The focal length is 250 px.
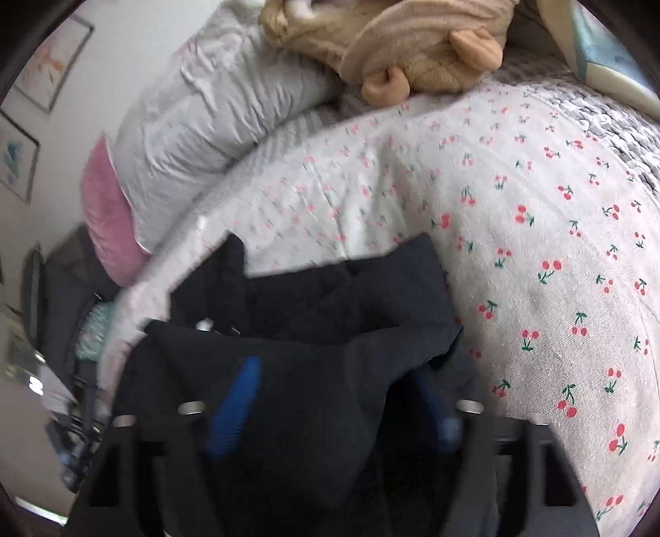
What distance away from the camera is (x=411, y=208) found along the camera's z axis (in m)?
0.19

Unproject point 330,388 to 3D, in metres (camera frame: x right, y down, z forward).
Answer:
(0.000, 0.038, 0.092)

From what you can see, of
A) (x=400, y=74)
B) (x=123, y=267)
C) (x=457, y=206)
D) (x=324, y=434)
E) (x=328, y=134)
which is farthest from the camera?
(x=123, y=267)

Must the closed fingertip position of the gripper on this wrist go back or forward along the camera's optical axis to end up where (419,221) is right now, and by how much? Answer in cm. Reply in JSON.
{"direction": "forward", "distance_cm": 5.0}

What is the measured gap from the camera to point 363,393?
0.09 meters

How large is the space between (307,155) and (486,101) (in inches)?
9.77

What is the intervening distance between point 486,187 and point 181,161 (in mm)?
648

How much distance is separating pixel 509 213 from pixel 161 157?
2.275 feet

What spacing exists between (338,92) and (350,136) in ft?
1.08

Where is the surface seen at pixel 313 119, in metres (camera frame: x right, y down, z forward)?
(-0.038, -0.371, 0.471)

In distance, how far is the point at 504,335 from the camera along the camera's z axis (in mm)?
111

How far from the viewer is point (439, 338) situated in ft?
0.35

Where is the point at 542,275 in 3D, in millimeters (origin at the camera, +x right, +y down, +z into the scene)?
(114, -7, 102)

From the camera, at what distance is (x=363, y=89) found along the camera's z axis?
276 mm

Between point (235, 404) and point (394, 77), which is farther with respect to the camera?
point (394, 77)

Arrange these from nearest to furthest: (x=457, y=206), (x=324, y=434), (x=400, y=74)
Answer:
(x=324, y=434), (x=457, y=206), (x=400, y=74)

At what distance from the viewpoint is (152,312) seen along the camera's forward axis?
0.44 m

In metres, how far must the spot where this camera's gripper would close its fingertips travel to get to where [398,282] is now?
0.07

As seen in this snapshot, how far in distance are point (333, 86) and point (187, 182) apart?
1.443 feet

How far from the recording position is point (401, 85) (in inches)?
9.45

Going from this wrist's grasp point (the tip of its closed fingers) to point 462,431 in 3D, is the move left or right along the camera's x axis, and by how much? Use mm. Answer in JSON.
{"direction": "right", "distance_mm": 38}

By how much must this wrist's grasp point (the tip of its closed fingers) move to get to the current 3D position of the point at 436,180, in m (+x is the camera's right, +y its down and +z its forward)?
(0.081, -0.121, 0.046)

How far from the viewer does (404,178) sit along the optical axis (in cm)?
20.4

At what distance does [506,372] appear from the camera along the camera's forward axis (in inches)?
4.14

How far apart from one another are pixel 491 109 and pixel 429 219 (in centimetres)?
15.6

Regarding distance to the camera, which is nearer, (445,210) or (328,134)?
(445,210)

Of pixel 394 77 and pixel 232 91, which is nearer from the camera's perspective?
pixel 394 77
